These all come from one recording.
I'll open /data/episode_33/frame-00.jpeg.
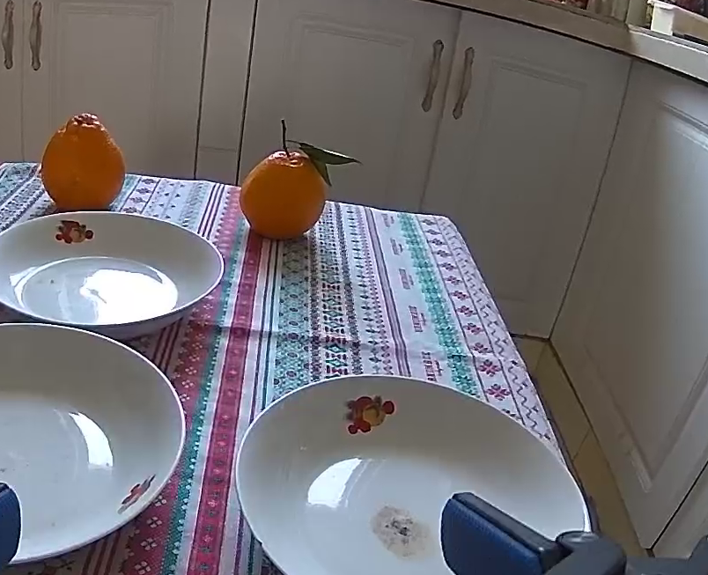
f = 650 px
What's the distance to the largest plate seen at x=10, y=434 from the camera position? 30.7 cm
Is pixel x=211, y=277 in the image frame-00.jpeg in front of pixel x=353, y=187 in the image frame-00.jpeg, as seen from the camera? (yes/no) yes
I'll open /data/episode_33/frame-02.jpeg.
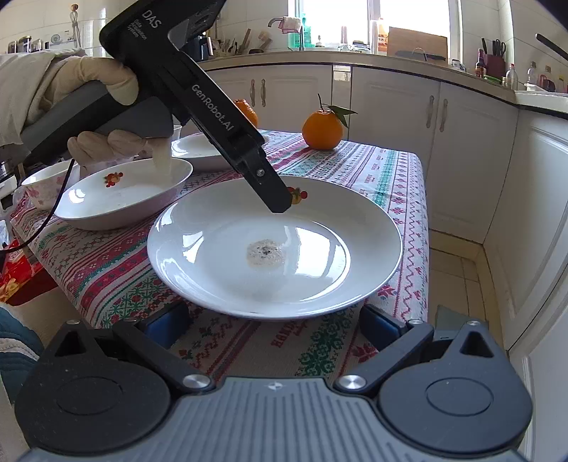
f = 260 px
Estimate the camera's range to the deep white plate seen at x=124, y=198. 29.2 cm
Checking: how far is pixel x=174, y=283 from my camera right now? 13.2 cm
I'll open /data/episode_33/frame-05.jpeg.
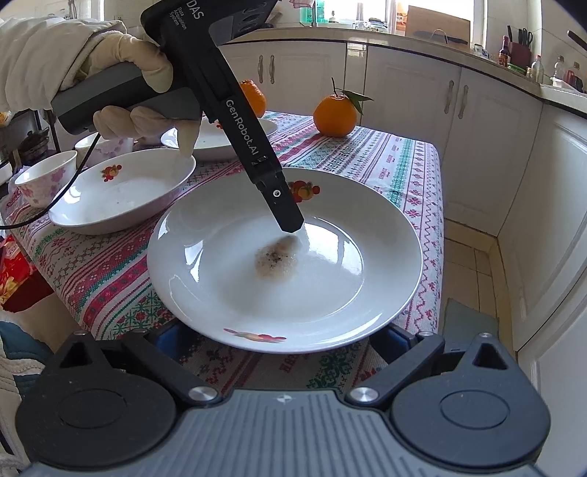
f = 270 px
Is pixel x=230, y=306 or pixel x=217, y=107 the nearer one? pixel x=217, y=107
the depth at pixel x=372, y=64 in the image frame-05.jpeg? 85.0 cm
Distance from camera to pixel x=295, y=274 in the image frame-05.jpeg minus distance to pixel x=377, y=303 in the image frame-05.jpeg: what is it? 3.3 cm
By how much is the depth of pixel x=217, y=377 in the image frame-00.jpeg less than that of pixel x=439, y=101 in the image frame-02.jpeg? 39.3 cm
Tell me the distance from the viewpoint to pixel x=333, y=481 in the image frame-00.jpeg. 33.6 cm
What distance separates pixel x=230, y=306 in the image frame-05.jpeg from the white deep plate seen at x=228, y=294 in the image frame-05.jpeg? 0.9 cm
